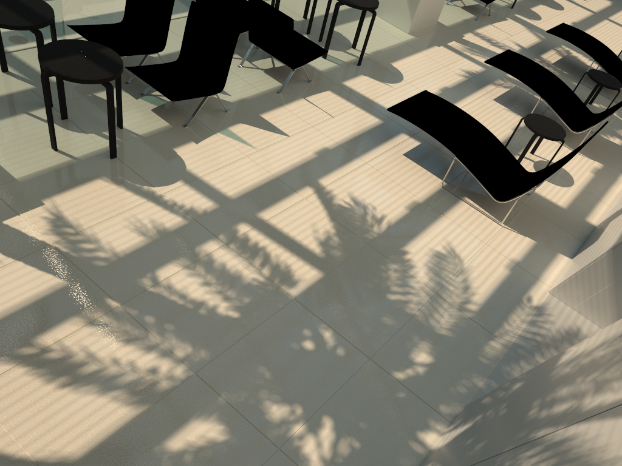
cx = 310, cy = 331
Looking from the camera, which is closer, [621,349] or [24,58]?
[621,349]

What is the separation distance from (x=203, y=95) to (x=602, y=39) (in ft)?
32.7

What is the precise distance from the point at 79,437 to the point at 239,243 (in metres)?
2.20

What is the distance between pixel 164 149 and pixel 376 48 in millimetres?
4482

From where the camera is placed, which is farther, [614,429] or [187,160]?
[187,160]

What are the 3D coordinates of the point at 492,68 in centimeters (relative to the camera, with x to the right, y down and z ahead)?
(301, -436, 876)

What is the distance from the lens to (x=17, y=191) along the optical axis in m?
4.49

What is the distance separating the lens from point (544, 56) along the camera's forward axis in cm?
973

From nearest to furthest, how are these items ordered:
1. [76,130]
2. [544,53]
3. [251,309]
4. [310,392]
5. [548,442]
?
[548,442], [310,392], [251,309], [76,130], [544,53]

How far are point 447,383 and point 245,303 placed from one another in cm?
178

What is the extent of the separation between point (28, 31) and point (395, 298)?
16.1 ft

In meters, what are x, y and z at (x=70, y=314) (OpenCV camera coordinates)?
(-1.76, -0.12, 3.87)

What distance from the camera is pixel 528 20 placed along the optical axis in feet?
35.5

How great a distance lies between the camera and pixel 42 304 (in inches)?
152

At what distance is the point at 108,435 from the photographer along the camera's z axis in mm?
3381

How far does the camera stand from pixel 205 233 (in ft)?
15.5

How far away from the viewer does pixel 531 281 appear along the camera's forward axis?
5.45 metres

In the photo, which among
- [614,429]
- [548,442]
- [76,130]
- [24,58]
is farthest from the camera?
[24,58]

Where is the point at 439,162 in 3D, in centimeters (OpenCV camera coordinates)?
(157, -206, 646)

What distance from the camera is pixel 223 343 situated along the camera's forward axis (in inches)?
159

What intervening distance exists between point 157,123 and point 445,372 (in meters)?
3.91

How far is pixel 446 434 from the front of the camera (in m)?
3.91

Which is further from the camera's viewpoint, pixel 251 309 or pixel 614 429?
pixel 251 309
